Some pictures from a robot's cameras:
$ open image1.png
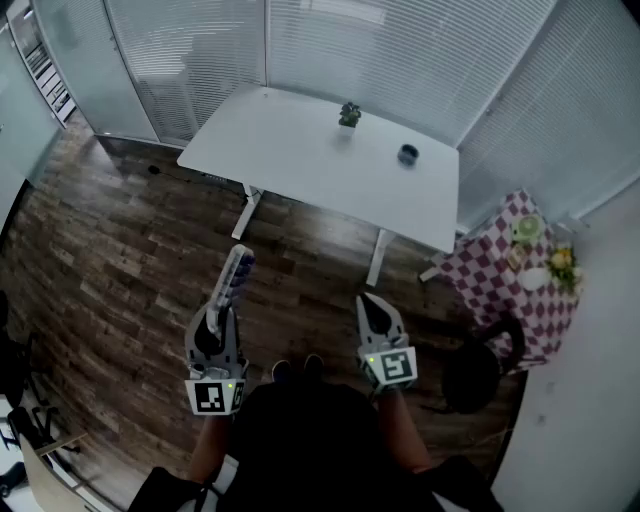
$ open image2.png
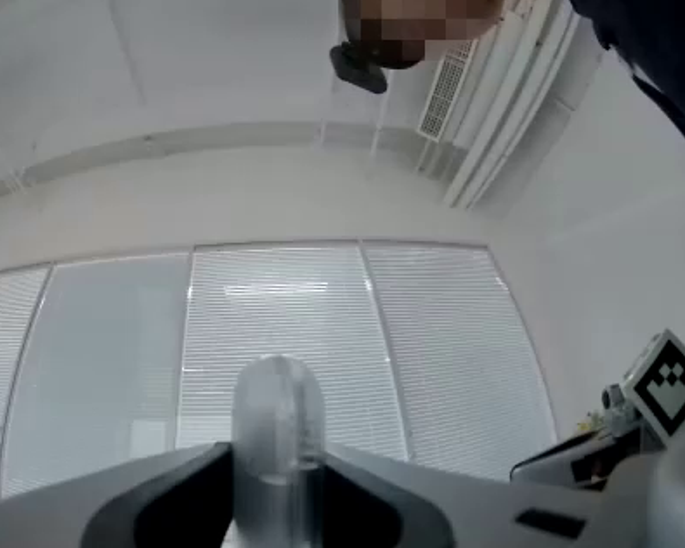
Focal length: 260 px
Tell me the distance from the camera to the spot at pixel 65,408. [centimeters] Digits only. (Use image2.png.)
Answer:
64.7
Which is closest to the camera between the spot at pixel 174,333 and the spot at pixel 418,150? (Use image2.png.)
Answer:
spot at pixel 174,333
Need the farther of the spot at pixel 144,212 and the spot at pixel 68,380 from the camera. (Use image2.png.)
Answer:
spot at pixel 144,212
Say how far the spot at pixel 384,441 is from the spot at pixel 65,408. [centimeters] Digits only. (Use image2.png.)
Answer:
151.1
